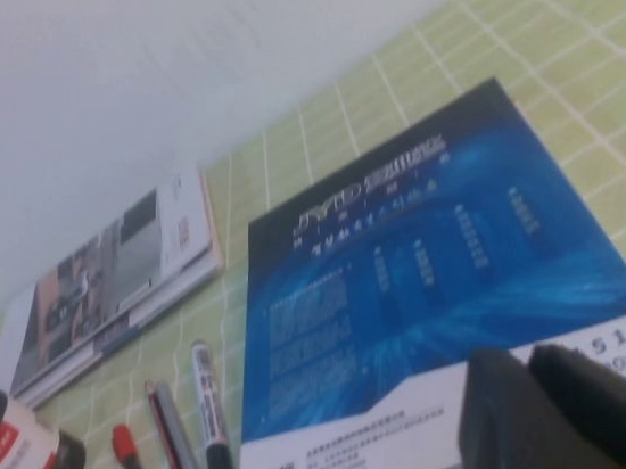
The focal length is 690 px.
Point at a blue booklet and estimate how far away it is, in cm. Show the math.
Location: (409, 279)
Edges: (243, 421), (590, 213)
Size in the image = sqrt((590 - 243)^2 + (421 - 213)^2) = 405 px
True size: about 20.9 cm
Depth = focal length * true size / size in the image = 690 * 20.9 / 405 = 35.6 cm
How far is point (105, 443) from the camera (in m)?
0.51
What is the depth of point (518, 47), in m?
0.52
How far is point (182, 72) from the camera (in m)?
0.70
